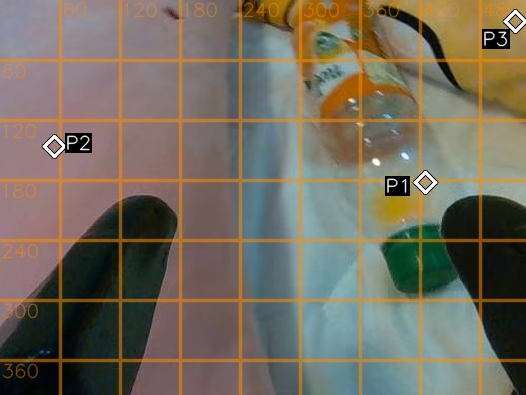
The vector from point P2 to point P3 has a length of 19.6 cm.
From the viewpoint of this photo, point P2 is 15.1 cm away.
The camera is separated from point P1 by 20.5 cm.
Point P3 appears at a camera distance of 18.2 cm.
